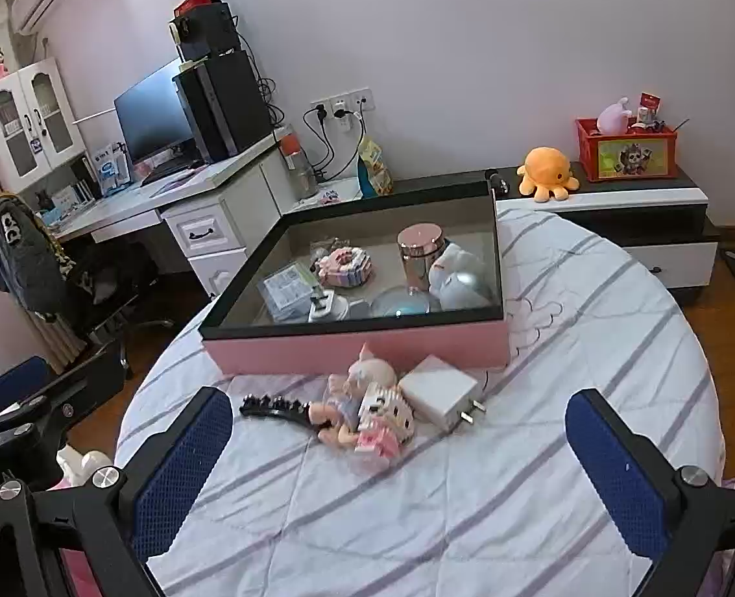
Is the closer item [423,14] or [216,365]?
[216,365]

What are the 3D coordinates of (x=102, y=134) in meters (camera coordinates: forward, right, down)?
(1.836, -1.590, -0.932)

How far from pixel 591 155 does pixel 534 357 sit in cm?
107.9

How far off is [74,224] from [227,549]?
2064 mm

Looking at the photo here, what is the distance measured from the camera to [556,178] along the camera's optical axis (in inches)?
42.18

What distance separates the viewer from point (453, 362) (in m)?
0.307

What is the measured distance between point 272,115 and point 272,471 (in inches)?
60.89

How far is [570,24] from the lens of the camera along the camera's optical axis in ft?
3.216

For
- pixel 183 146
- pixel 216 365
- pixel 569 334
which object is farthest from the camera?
pixel 183 146

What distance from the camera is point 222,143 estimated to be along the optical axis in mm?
1284

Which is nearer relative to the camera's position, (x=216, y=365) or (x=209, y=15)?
(x=216, y=365)

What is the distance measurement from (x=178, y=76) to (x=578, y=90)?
1.400m

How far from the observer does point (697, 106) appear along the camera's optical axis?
963 mm

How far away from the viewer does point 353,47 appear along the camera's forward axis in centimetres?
125.6

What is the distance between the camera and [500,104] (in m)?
1.242

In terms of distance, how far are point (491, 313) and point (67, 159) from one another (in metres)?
2.618

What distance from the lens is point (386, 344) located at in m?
0.310

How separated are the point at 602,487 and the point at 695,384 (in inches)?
8.89

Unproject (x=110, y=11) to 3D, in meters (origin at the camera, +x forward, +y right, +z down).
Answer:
(1.319, -1.355, -1.422)

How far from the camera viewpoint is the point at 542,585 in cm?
15.9

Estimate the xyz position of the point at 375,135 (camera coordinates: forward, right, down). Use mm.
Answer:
(1454, 26, -627)

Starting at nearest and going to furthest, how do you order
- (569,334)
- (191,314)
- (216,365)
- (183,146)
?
(569,334)
(216,365)
(183,146)
(191,314)

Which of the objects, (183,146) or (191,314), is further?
(191,314)
